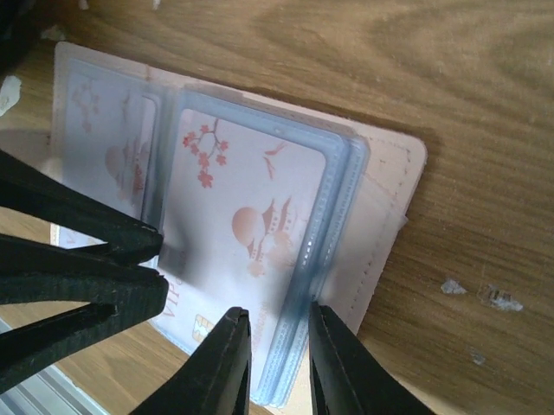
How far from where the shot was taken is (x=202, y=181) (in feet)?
0.37

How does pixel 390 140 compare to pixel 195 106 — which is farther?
pixel 195 106

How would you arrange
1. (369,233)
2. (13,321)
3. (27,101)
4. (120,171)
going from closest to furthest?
(369,233)
(120,171)
(27,101)
(13,321)

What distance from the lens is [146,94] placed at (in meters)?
0.12

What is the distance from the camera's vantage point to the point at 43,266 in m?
0.08

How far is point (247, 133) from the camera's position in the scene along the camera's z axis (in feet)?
0.34

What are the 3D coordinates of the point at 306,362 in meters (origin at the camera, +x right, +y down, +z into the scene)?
(0.009, 0.050, 0.110)

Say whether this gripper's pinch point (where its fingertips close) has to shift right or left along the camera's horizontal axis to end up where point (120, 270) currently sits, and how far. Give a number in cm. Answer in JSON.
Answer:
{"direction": "left", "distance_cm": 4.6}

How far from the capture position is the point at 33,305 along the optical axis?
0.678 ft

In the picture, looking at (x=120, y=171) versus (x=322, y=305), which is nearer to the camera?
(x=322, y=305)

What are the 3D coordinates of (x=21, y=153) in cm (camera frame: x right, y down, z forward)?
(-14.3, -3.1, 18.6)

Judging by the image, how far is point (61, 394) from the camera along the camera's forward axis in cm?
20.8

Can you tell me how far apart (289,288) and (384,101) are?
0.198 ft

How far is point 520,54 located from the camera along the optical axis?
0.248ft

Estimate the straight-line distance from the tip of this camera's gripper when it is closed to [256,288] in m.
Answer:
0.02

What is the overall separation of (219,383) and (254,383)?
64 mm

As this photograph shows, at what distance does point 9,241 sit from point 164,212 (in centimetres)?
5.1

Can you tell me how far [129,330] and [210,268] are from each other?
0.08 m

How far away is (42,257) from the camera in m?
0.08

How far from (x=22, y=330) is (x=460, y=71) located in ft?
0.45

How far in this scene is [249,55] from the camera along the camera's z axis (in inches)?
4.27

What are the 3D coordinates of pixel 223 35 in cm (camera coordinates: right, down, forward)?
(-1.8, -5.8, 11.2)

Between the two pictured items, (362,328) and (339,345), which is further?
(362,328)

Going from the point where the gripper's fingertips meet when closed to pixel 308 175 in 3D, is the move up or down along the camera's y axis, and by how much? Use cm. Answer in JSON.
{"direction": "up", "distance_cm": 4.2}

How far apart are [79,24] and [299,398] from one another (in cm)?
17.6

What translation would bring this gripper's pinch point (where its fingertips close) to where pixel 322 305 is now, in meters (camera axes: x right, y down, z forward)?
(0.012, -0.005, 0.001)

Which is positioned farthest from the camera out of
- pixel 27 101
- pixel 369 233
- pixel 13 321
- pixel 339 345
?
pixel 13 321
